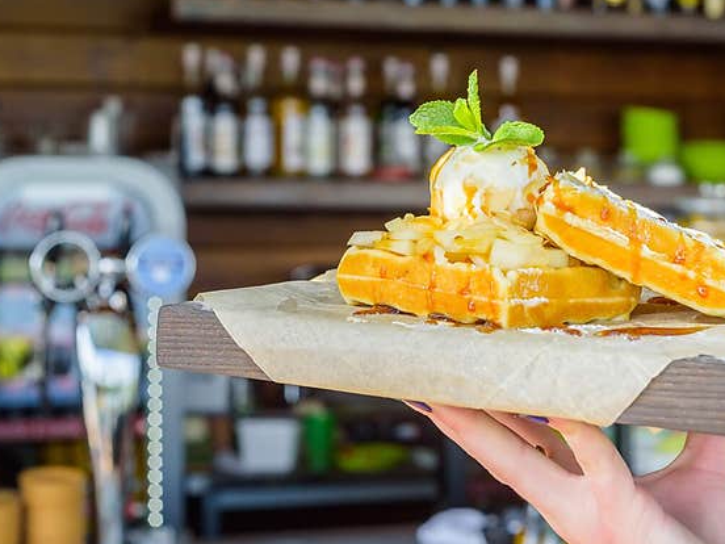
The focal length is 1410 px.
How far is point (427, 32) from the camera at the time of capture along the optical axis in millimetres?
3769

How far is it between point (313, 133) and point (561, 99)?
90 cm

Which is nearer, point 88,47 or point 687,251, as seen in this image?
point 687,251

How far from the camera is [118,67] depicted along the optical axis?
3.86 metres

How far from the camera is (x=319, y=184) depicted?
3.63 metres

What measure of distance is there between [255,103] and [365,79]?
1.51 feet

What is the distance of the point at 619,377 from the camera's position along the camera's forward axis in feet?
2.59

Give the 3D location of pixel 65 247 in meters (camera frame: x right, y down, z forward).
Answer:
(-0.66, -0.05, 3.15)

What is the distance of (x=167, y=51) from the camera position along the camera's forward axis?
12.7ft

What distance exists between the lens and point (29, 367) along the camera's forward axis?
127 inches

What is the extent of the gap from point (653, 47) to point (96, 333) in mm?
2506

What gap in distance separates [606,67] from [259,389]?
1453 millimetres

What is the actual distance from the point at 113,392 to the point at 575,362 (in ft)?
4.83

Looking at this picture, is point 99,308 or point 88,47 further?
point 88,47

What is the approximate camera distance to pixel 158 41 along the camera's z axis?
3.88 m

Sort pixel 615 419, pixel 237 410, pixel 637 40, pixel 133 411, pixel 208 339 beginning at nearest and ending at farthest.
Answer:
pixel 615 419, pixel 208 339, pixel 133 411, pixel 237 410, pixel 637 40

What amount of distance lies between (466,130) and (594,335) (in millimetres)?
217

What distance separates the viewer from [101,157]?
323cm

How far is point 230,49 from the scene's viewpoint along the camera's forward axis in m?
3.89

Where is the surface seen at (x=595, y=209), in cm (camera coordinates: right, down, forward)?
(15, -4, 92)

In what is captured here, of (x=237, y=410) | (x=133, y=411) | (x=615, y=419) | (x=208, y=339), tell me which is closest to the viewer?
(x=615, y=419)

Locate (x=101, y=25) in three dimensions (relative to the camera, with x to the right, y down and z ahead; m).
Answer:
(-0.70, -0.66, 3.85)

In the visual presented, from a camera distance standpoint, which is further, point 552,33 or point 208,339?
point 552,33
